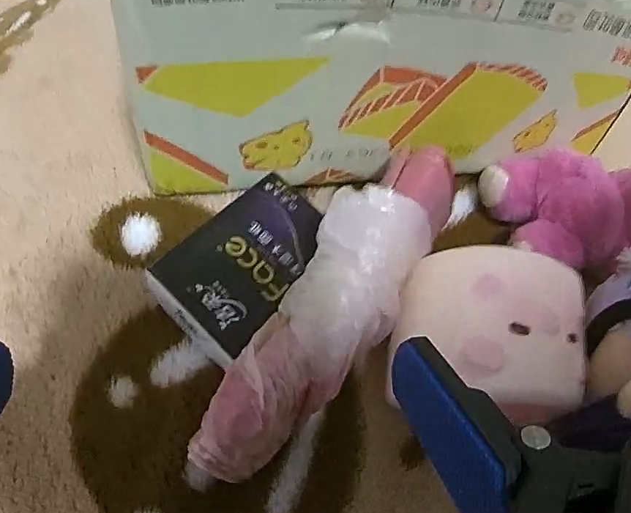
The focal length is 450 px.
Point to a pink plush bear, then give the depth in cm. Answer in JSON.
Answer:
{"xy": [575, 202], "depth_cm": 17.8}

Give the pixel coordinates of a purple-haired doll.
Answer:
(626,341)

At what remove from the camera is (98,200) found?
0.18 metres

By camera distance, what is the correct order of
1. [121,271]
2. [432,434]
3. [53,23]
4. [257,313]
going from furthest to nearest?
[53,23], [121,271], [257,313], [432,434]

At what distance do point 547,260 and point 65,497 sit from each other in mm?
187

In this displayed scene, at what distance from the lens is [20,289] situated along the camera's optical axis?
0.15m

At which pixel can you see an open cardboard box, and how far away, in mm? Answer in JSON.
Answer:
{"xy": [356, 41], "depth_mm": 127}

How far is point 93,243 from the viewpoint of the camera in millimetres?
169

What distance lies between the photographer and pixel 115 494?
13.1 centimetres

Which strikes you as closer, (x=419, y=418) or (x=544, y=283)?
(x=419, y=418)

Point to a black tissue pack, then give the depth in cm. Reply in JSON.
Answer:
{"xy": [239, 268], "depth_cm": 15.1}

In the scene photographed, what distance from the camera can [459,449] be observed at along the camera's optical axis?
0.08m

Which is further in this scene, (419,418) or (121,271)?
(121,271)

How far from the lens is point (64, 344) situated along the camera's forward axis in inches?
5.91

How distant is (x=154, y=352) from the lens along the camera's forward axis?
156 mm

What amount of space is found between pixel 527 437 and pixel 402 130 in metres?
0.13

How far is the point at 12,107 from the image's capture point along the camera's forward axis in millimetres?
199

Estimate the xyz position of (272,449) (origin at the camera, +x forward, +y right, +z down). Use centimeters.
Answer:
(12.1, -1.0, 5.5)

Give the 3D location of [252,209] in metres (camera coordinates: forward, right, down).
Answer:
(0.161, -0.023, -0.017)

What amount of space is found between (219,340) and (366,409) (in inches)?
2.53

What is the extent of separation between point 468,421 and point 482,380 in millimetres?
46
